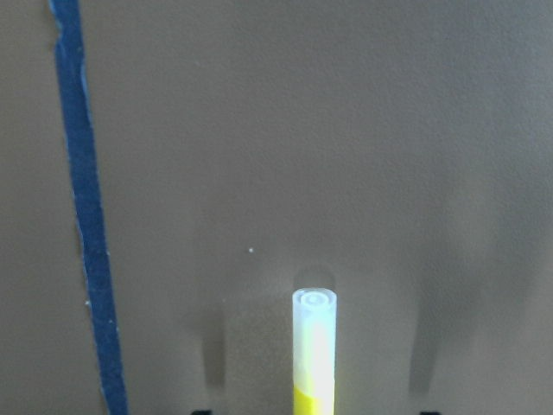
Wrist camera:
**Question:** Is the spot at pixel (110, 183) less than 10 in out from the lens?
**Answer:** Yes

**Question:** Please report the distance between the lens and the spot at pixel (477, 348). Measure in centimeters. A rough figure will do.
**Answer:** About 15 cm

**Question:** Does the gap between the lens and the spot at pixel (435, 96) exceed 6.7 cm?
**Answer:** Yes

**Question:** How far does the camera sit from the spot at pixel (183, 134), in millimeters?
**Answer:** About 134 mm

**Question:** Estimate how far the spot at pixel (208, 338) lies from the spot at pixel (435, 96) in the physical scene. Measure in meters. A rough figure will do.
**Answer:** About 0.12 m

